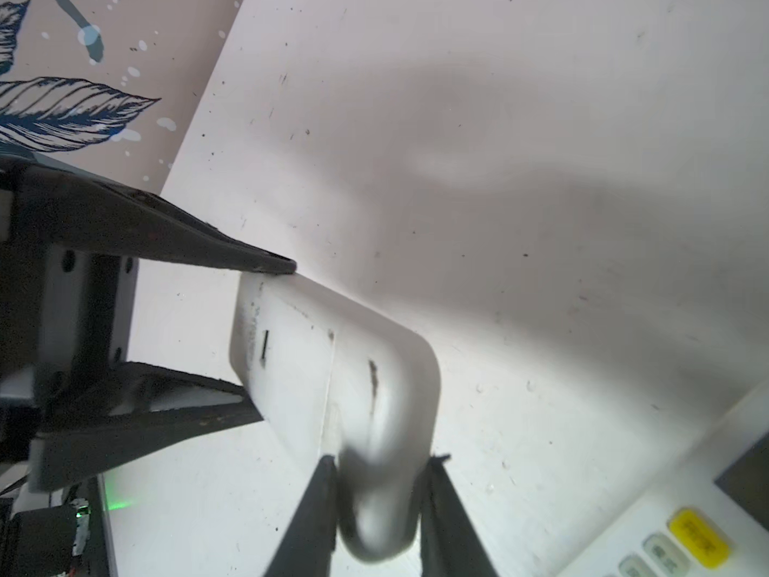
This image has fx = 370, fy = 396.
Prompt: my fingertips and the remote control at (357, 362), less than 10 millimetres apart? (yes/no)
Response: no

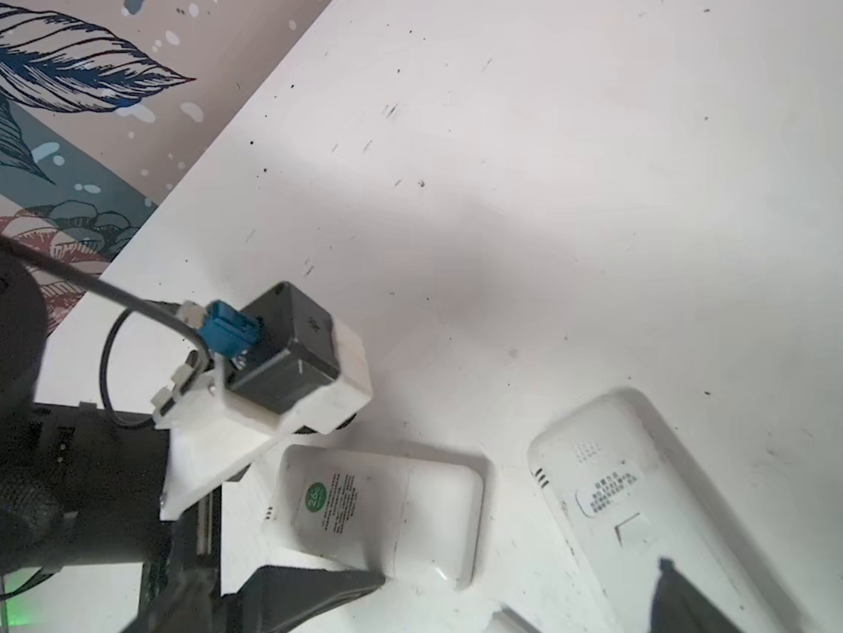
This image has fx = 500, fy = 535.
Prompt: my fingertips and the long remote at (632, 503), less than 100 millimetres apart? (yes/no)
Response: no

